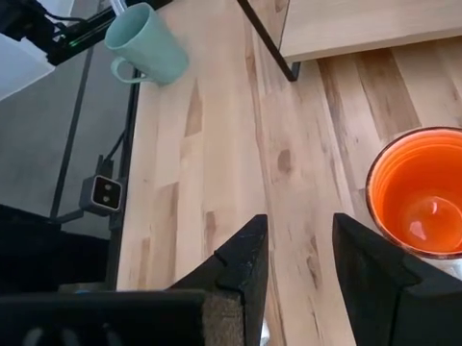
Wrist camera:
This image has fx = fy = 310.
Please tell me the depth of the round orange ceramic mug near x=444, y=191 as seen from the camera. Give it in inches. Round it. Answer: 10
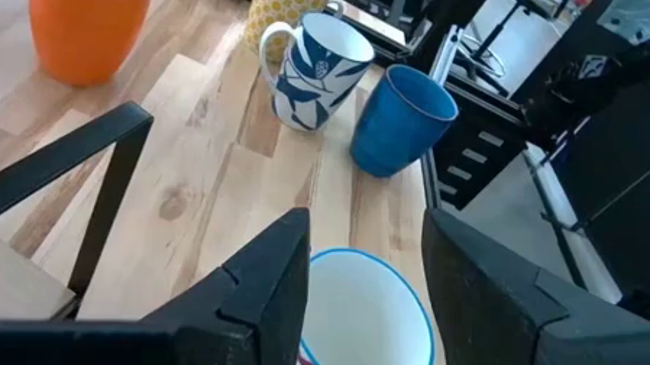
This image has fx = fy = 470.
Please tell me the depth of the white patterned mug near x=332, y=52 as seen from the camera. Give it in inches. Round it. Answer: 18
